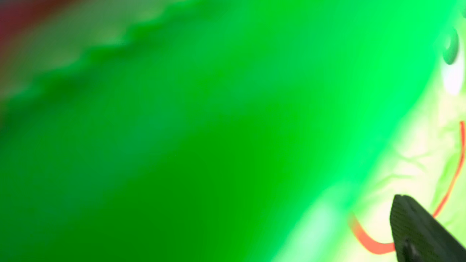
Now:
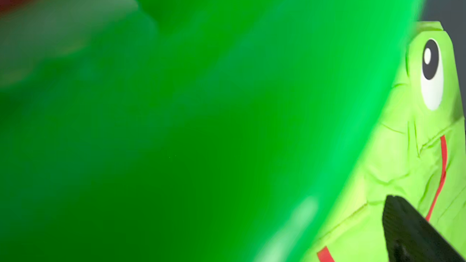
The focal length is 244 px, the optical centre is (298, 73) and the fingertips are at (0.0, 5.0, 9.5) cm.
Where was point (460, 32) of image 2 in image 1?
out of view
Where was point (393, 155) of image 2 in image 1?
[415, 134]
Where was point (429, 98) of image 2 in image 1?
[449, 83]
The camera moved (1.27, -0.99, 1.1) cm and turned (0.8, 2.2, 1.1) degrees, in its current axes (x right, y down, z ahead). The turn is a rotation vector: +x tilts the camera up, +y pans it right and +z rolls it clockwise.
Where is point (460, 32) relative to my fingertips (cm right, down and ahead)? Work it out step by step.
Same point in image 1: out of view, so can't triangulate
Estimated depth ≈ 26.9 cm
Right of the camera ≈ 17.9 cm
Down from the camera ≈ -4.3 cm
Offset = (right, down, depth) - fingertips = (17.9, -4.3, 26.9) - (0.0, 5.0, 9.5) = (17.9, -9.3, 17.4) cm
Would the fingertips close on that exact spot? no
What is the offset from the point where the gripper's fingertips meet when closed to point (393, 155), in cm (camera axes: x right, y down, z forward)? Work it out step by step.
Same point in image 1: (415, 134)
Lens distortion: small, but non-square pixels can throw off triangulation
Estimated depth ≈ 14.7 cm
Right of the camera ≈ 5.8 cm
Down from the camera ≈ 4.6 cm
Offset = (right, down, depth) - fingertips = (5.8, 4.6, 14.7) - (0.0, 5.0, 9.5) = (5.8, -0.4, 5.2) cm
Would the fingertips close on that exact spot? no
